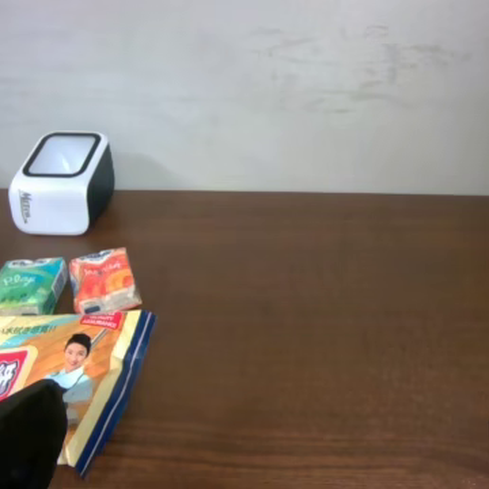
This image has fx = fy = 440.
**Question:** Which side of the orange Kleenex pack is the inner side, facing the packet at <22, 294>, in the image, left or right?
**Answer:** Left.

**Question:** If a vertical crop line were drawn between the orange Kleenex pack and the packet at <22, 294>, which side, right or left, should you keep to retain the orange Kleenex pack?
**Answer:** Right.

